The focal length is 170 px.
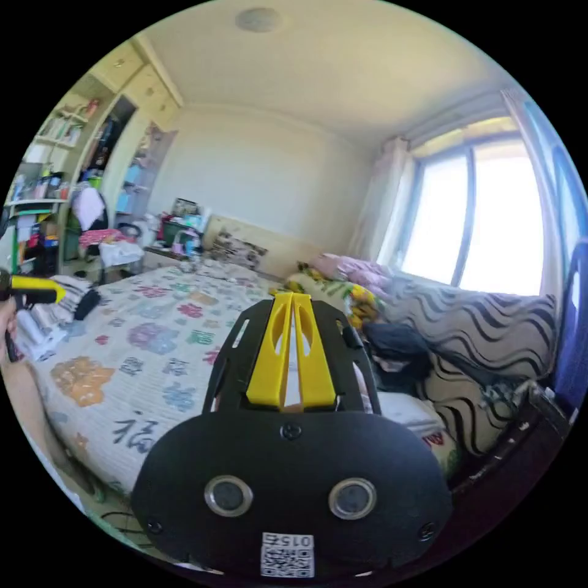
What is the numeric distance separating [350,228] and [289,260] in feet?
3.19

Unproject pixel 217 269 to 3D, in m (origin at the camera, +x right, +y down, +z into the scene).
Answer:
(-0.724, -0.280, 1.495)

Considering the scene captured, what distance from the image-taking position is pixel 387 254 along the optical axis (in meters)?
1.71

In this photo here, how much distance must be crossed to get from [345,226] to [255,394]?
8.282ft

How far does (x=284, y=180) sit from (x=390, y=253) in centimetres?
161.9

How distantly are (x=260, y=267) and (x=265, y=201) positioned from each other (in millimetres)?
876

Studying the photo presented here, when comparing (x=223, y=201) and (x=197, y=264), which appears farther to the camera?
(x=223, y=201)

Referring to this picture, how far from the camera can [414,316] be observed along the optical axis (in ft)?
2.82

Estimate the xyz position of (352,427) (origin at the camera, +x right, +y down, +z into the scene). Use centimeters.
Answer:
(1.8, 4.0, 4.5)

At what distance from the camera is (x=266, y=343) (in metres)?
0.08

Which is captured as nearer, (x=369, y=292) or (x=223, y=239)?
(x=369, y=292)

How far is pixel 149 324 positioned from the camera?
1.598 ft

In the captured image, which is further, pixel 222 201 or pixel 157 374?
pixel 222 201

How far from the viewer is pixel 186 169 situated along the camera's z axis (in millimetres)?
1710

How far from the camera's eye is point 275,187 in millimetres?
1997

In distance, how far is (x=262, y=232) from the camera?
209.1 centimetres

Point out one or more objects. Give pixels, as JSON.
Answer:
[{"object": "striped t-shirt", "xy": [64, 293]}, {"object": "wavy-patterned cushion", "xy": [490, 331]}]

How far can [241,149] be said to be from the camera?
178.0 centimetres
